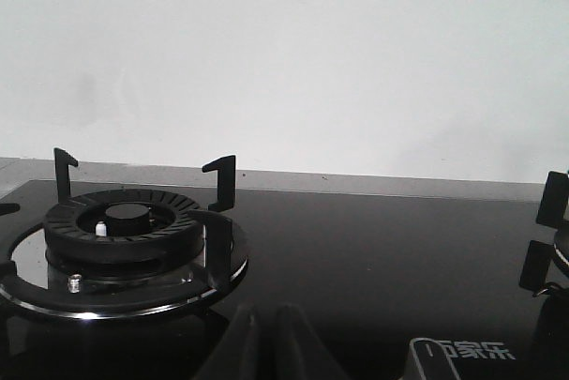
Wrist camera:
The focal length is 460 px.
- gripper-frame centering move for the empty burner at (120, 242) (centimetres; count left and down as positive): 9.2, 5.3
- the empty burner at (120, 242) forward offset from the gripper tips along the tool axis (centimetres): 17.2
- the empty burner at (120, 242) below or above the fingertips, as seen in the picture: above
